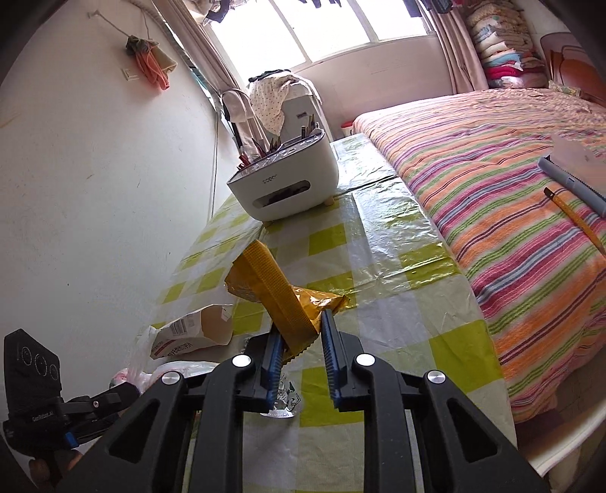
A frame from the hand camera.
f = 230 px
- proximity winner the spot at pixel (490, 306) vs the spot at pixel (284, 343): the spot at pixel (284, 343)
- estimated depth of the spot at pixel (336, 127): 2.246m
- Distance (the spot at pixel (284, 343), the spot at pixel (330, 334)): 0.022m
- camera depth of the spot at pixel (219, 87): 1.224m
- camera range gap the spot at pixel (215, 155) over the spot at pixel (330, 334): 1.103m
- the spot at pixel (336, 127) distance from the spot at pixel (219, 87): 1.413m
